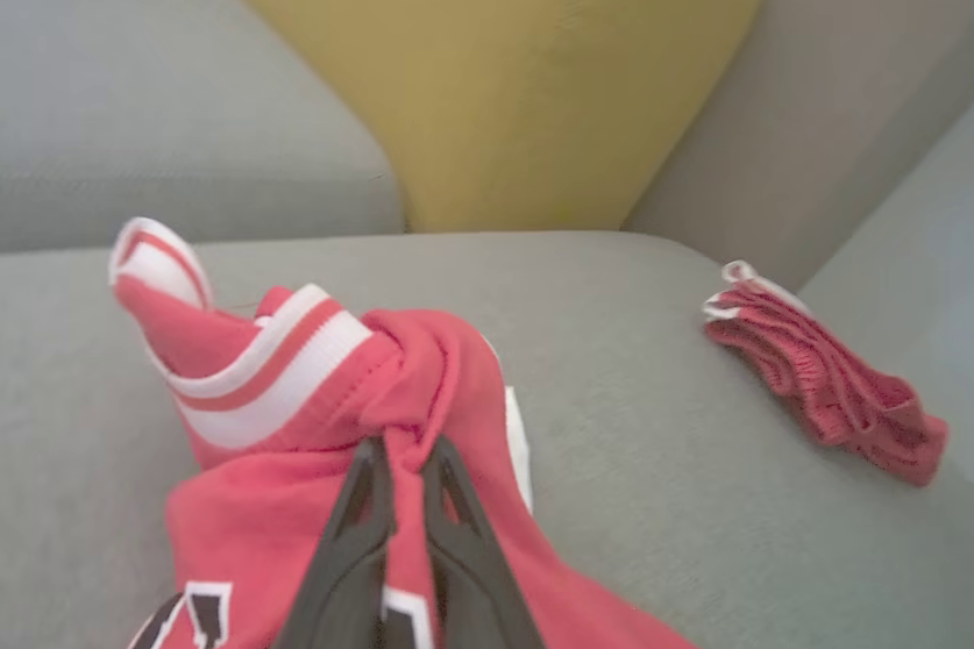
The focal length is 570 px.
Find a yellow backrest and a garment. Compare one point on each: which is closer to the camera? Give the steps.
Yellow backrest: pixel (521, 68), depth: about 51.3 cm
Garment: pixel (857, 408), depth: about 35.6 cm
Depths: 35.6 < 51.3
Closer: garment
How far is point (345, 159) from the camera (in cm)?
54.4
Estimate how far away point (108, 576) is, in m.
0.177
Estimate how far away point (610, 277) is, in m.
0.469
